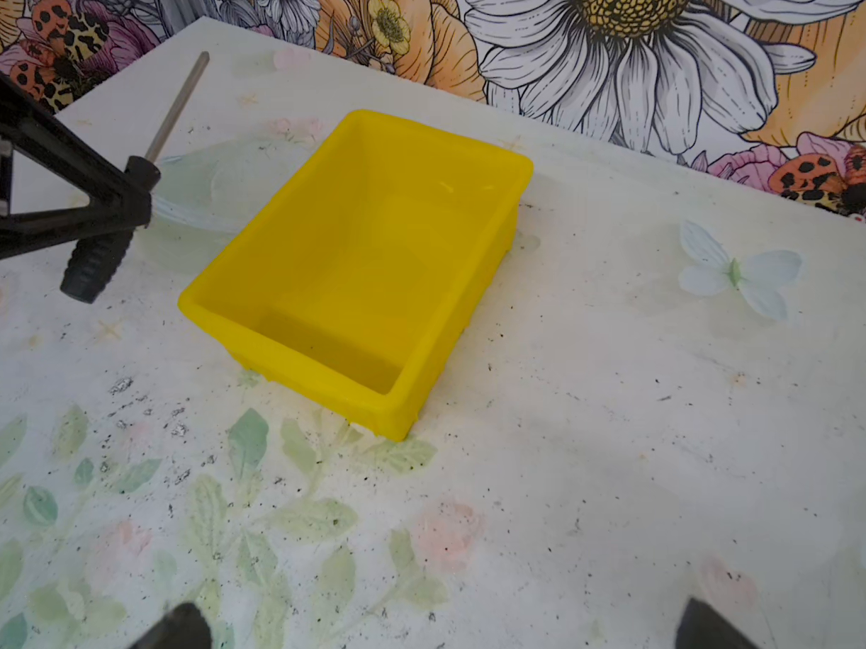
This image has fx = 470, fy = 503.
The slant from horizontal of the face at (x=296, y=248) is 89°.
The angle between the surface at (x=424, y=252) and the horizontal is 1°.
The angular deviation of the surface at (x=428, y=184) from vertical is 5°.
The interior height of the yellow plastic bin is 7.0 centimeters.
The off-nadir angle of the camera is 35°.
